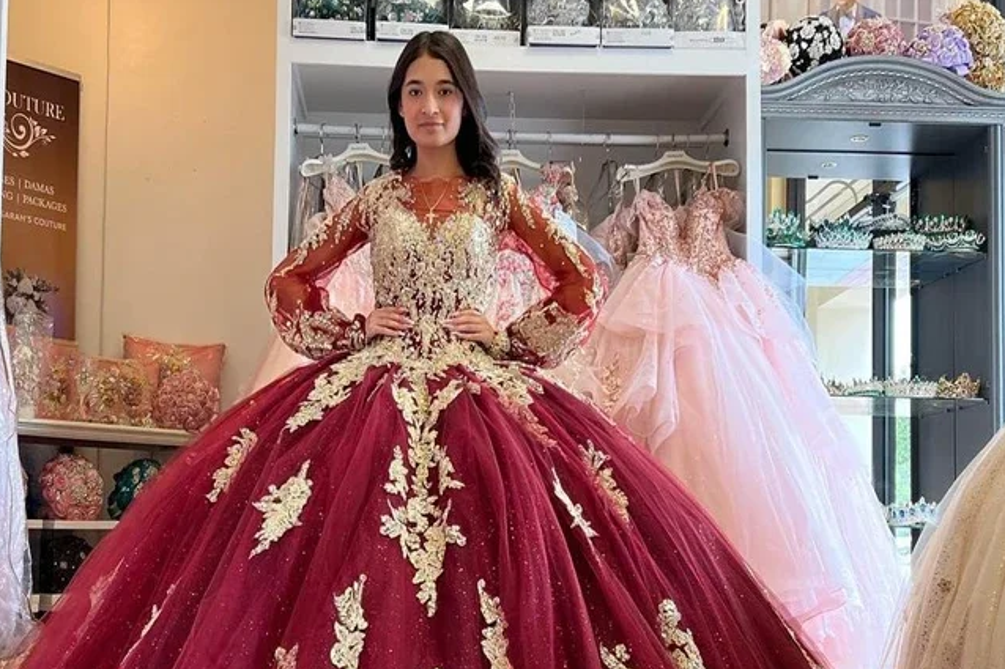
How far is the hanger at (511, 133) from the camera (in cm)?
330.5
